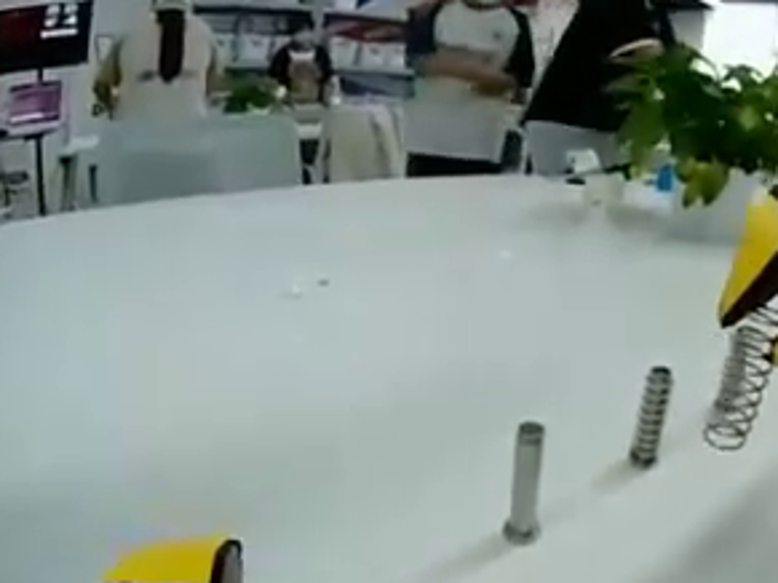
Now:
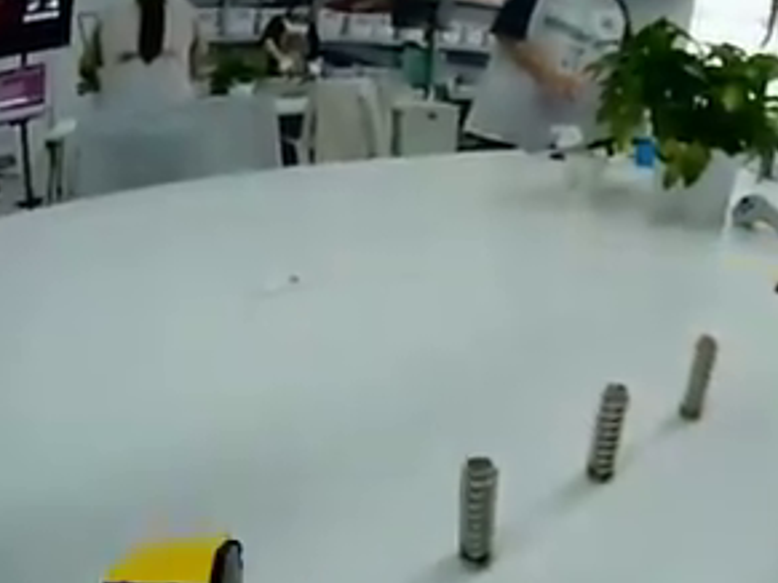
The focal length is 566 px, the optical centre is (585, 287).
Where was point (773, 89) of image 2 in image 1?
out of view
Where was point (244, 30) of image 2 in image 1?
[257, 57]
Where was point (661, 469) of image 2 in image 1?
[698, 458]
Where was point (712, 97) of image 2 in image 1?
[729, 117]
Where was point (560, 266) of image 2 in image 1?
[584, 277]
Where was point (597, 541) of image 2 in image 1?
[639, 523]
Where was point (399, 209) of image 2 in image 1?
[422, 225]
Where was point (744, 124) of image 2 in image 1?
[761, 142]
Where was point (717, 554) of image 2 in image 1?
[760, 536]
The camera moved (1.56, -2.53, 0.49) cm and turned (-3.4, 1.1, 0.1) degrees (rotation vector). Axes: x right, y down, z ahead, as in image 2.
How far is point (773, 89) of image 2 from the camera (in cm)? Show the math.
Same point in image 1: out of view, so can't triangulate
Estimated depth ~ 87.5 cm
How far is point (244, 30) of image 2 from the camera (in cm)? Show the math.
Same point in image 1: (257, 57)
Lens distortion: too large to triangulate
Estimated depth ~ 352.8 cm
